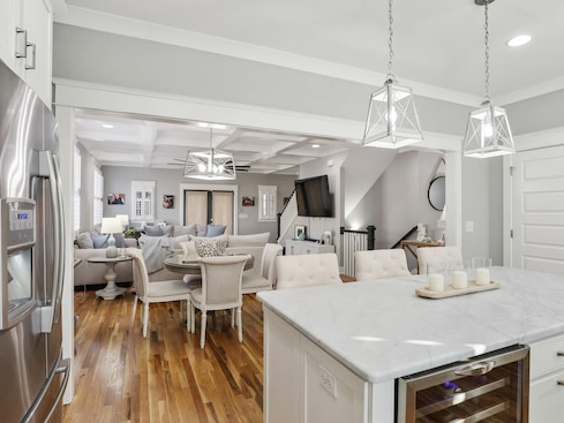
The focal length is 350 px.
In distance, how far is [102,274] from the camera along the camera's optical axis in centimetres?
576

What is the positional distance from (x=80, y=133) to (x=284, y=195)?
660 centimetres

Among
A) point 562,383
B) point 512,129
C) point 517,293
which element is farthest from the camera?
point 512,129

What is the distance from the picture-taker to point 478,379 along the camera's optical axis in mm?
1222

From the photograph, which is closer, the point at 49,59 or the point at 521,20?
the point at 49,59

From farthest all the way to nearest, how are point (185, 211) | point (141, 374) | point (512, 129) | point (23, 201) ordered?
point (185, 211) → point (512, 129) → point (141, 374) → point (23, 201)

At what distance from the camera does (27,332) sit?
3.89 feet

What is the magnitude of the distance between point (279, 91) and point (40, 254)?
2.42m

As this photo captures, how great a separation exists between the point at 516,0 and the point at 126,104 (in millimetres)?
2824

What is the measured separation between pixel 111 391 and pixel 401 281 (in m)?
2.26

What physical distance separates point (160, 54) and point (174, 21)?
0.27 meters

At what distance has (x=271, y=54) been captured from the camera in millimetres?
3122

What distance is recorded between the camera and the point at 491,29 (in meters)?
2.64

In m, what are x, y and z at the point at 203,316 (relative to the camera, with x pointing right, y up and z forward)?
(-0.76, -1.03, 3.42)

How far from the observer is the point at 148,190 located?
999 cm

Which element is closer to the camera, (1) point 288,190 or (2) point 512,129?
(2) point 512,129

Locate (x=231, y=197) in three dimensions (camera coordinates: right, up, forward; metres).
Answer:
(-1.57, 0.43, 11.02)

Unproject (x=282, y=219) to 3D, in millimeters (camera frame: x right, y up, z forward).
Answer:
(20, -240, 9999)

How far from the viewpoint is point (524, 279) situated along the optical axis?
2404 millimetres

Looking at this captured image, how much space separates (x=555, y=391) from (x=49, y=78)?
3006 millimetres

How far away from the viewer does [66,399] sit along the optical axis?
2.44 m

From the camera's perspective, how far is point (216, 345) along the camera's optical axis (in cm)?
347

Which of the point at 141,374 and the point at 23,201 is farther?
the point at 141,374
